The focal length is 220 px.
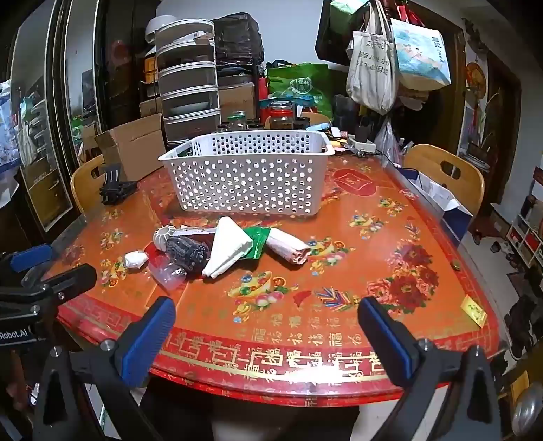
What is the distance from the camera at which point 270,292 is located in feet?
0.834

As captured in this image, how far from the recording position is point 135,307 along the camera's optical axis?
0.748 ft

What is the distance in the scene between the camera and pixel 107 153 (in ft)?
1.692

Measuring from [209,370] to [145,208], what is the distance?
0.406m

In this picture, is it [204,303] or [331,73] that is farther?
[331,73]

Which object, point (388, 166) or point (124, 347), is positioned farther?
point (388, 166)

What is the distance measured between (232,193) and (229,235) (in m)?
0.100

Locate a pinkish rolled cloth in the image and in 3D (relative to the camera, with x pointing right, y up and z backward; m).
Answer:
(289, 247), at (0.024, -0.036, -0.280)

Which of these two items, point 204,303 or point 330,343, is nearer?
point 330,343

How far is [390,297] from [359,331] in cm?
7.0

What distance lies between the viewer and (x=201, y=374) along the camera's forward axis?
16.6 cm

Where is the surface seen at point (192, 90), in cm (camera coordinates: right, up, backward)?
(-28.1, 48.0, -64.6)

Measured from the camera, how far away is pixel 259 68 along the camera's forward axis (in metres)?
1.032

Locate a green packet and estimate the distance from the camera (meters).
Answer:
(256, 241), 0.294 meters

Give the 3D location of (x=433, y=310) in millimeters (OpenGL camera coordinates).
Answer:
(214, -112, -204)

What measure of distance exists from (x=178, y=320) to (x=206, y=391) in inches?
3.66

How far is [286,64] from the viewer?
4.012 ft

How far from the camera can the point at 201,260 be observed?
0.264m

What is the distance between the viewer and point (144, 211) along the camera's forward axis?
440 mm
